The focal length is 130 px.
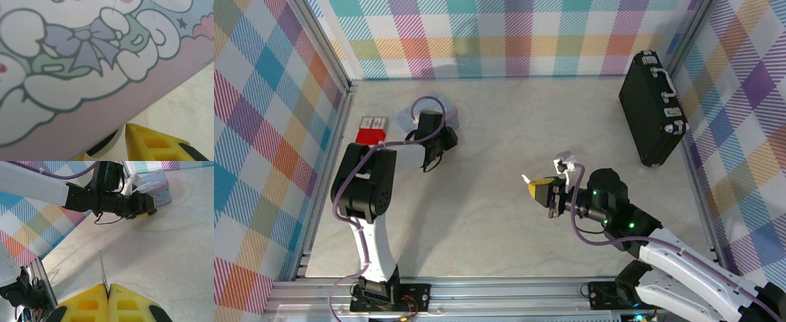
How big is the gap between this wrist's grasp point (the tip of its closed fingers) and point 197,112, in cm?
13.2

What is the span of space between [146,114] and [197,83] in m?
0.097

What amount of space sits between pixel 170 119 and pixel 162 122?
0.013m

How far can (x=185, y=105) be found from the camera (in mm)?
155

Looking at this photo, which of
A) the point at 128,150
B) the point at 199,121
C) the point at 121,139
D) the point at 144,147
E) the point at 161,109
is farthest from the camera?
the point at 199,121

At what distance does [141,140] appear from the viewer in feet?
0.219

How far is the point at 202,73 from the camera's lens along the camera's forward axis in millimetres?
182

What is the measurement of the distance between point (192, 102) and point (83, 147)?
6.43 inches

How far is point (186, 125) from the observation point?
149 mm

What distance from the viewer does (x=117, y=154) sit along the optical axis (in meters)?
0.109

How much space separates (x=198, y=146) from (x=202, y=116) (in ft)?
0.119

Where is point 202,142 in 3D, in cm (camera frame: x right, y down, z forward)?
(11.5, 7.3, 15.3)

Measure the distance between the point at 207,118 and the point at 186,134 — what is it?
1.89 inches

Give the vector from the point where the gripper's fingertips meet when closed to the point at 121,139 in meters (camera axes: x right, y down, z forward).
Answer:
(0.013, 0.015, 0.021)

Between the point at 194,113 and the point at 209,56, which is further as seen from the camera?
the point at 194,113

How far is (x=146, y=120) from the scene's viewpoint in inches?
5.03

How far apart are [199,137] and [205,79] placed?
3.18 inches

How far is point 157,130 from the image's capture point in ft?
0.430

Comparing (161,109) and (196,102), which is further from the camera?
(196,102)

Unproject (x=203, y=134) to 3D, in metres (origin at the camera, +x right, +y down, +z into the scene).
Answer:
(0.119, 0.064, 0.157)

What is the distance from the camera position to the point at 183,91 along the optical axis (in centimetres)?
15.8

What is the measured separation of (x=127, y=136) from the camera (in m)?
0.084

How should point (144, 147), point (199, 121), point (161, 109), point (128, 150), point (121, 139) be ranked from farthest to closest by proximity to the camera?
point (199, 121), point (161, 109), point (121, 139), point (128, 150), point (144, 147)

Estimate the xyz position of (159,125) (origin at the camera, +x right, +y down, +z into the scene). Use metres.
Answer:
(0.055, 0.045, 0.133)

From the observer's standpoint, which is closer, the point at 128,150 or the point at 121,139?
the point at 128,150

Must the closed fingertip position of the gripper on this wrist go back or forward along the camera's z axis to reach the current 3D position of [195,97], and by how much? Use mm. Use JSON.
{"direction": "forward", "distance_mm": 72}
